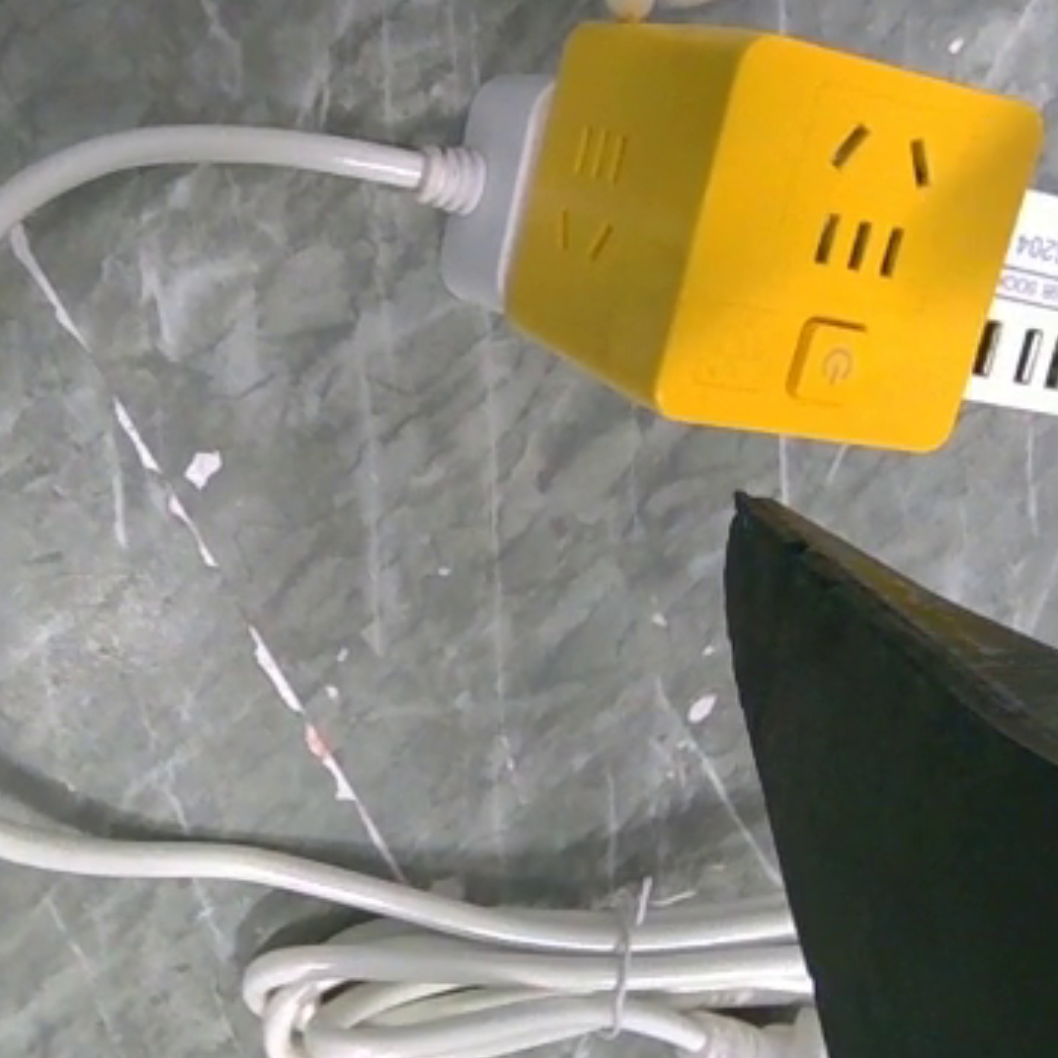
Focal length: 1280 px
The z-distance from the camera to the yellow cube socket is 189 millimeters.
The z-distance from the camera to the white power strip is 291 millimeters.
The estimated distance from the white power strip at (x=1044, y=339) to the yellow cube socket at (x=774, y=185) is 139 millimeters.
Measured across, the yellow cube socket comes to 58 millimeters.
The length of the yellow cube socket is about 81 millimeters.
